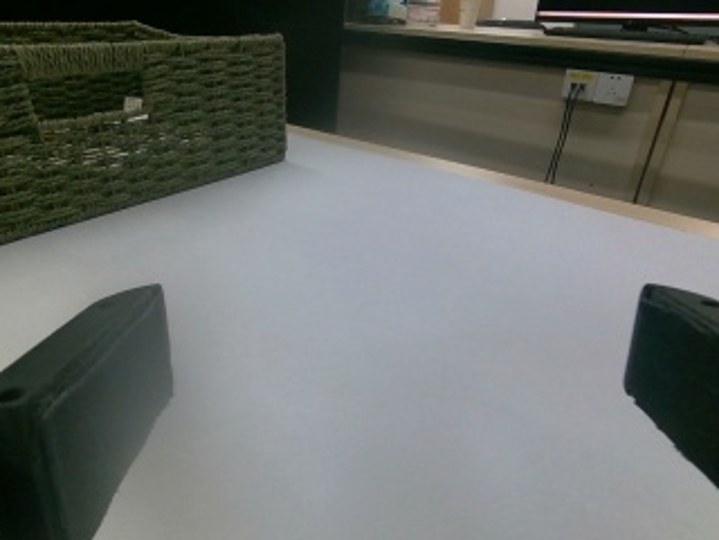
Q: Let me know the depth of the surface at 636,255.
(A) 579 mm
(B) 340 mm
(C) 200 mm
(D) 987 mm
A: (B) 340 mm
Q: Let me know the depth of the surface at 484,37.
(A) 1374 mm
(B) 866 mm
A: (A) 1374 mm
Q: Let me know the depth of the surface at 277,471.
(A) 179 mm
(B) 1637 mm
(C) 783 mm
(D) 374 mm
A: (A) 179 mm
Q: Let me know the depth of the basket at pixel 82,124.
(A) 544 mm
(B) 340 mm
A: (B) 340 mm
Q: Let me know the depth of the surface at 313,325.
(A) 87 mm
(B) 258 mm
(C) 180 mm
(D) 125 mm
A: (B) 258 mm
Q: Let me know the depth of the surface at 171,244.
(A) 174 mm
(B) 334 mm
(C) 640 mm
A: (B) 334 mm
